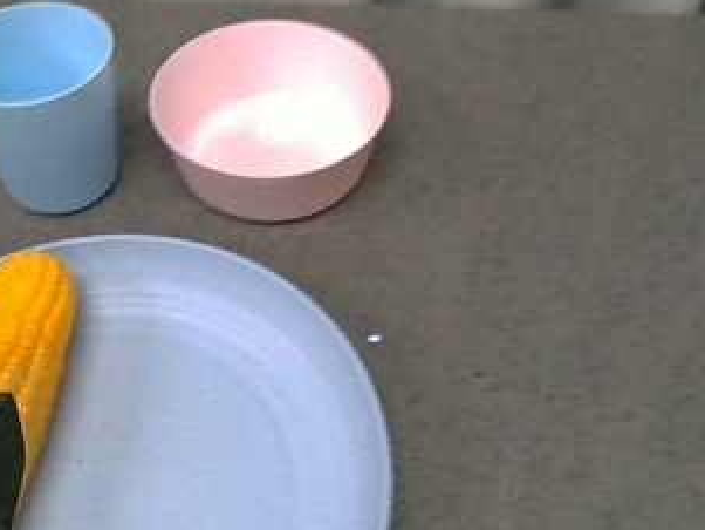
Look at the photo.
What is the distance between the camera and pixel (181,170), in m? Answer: Approx. 0.453 meters
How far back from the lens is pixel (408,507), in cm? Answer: Approx. 36.9 centimeters
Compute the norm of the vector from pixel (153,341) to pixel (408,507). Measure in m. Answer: Approx. 0.130 meters
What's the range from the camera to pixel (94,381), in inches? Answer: Approx. 15.5 inches
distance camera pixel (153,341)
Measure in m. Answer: Approx. 0.407 meters
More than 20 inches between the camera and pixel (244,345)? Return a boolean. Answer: False
